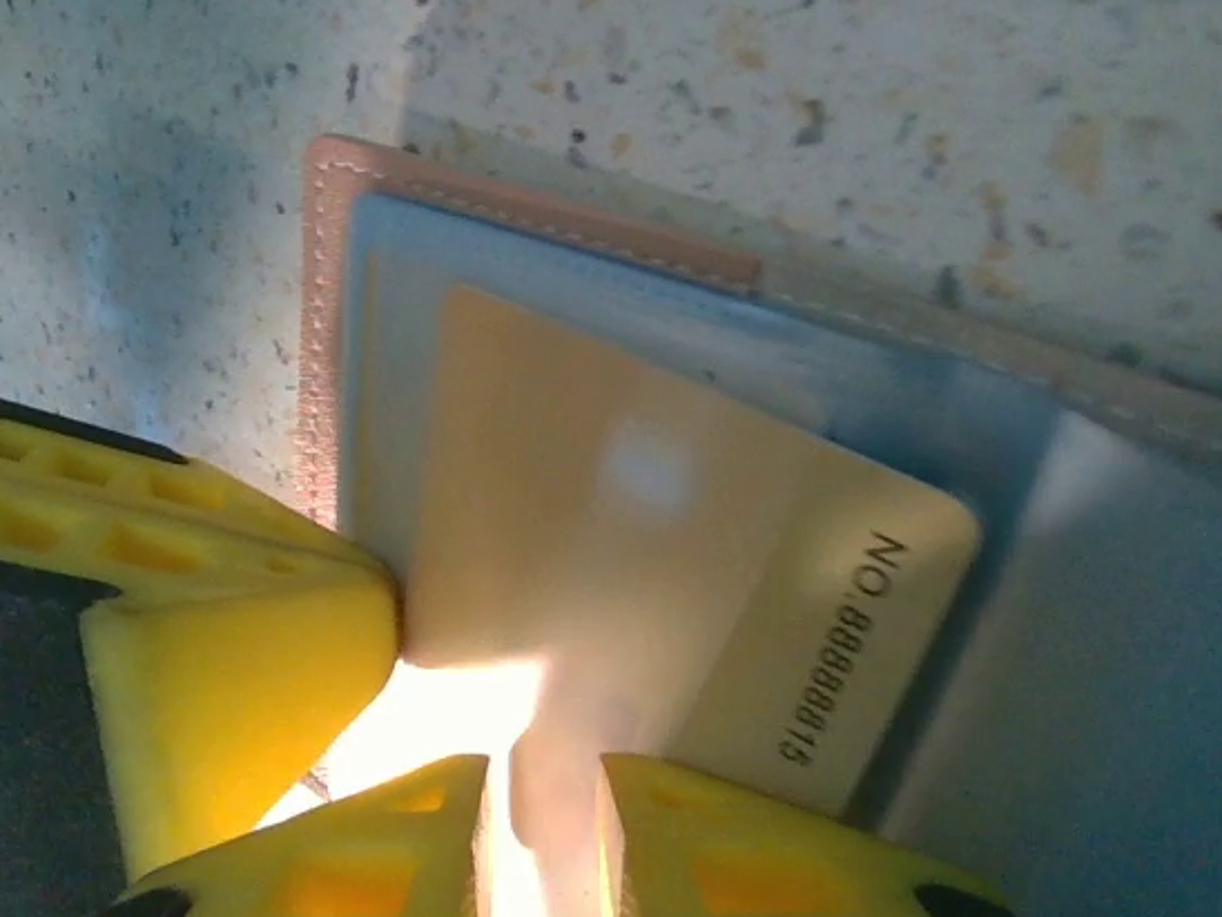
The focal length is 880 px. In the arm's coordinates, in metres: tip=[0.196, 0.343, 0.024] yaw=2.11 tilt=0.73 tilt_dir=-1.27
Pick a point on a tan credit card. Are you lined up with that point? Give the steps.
Tan credit card: at (723, 587)
Spot straight below the gripper: (573, 775)
Error right in the image ≈ 0.016 m
Error up in the image ≈ 0.027 m
Image right, in the arm's axes = (cos(yaw), sin(yaw)) = (cos(2.11), sin(2.11)) = (-0.513, 0.858)
Image up, in the arm's axes = (-sin(yaw), cos(yaw)) = (-0.858, -0.513)
Move = error right × image right + error up × image up = 0.016 × (-0.513, 0.858) + 0.027 × (-0.858, -0.513) = (-0.031, 0.000) m
New position = tip + move = (0.196, 0.343) + (-0.031, 0.000) = (0.165, 0.343) m
Length of the move = √((-0.031)² + 0.000²) = 0.031 m
Lined up (within 0.02 m)? 0.031 ≥ 0.02, so no
